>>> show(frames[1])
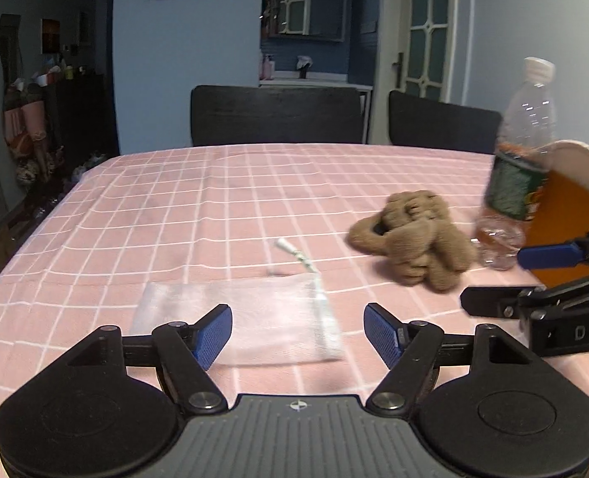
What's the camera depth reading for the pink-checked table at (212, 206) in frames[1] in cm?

about 38.2 cm

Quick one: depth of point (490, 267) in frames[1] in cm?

about 28.5 cm

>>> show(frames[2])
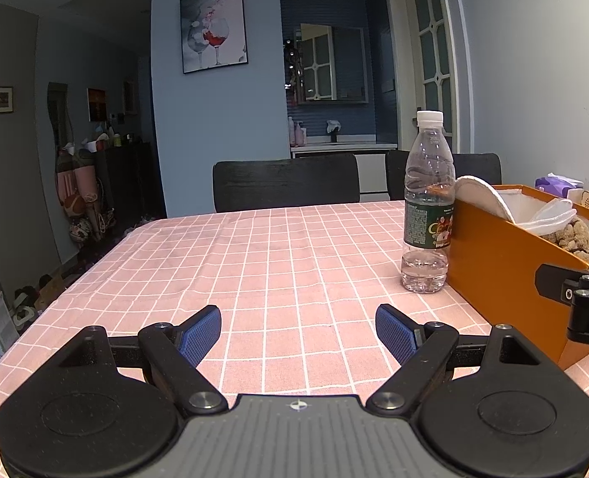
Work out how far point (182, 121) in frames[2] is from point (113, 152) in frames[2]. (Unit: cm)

about 129.1 cm

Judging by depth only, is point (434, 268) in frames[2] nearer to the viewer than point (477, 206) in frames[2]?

no

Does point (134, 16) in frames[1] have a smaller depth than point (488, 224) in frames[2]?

no

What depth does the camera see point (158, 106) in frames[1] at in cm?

about 162.7 cm

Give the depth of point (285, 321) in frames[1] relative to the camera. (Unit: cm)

about 22.5 cm

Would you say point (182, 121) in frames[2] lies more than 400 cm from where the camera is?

no

